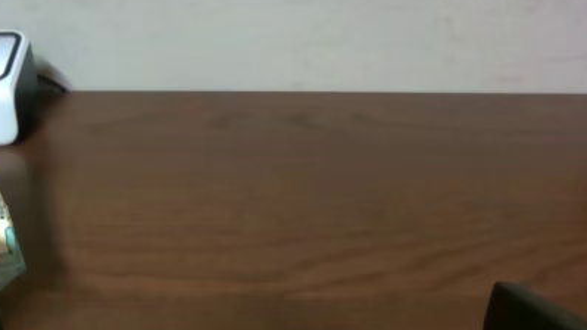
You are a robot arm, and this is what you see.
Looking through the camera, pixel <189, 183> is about 0.430 metres away.
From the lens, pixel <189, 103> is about 0.572 metres away.
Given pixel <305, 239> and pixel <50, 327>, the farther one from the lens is pixel <305, 239>.
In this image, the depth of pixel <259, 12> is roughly 0.556 metres.
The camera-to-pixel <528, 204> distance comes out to 0.446 metres.
